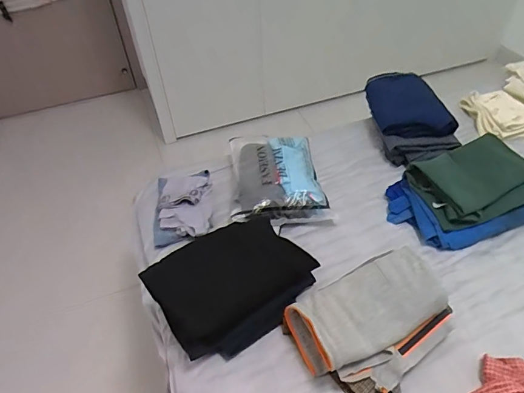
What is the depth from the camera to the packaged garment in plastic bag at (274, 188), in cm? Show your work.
Edges: (230, 213), (332, 213)
Actual size across the view ≈ 26.7 cm
Apparent size = 332 - 230 = 102 px
Focal length ≈ 410 px
Depth = focal length × actual size / apparent size = 410 × 26.7 / 102 = 107.3 cm
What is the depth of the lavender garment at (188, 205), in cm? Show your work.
Edges: (185, 176), (185, 236)
Actual size across the view ≈ 15.1 cm
Apparent size = 236 - 176 = 60 px
Depth = focal length × actual size / apparent size = 410 × 15.1 / 60 = 103.2 cm
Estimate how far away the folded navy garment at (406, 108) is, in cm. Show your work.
Edges: (370, 112), (451, 113)
Actual size across the view ≈ 23.2 cm
Apparent size = √((451 - 370)² + (113 - 112)²) = 81 px
Depth = focal length × actual size / apparent size = 410 × 23.2 / 81 = 117.4 cm
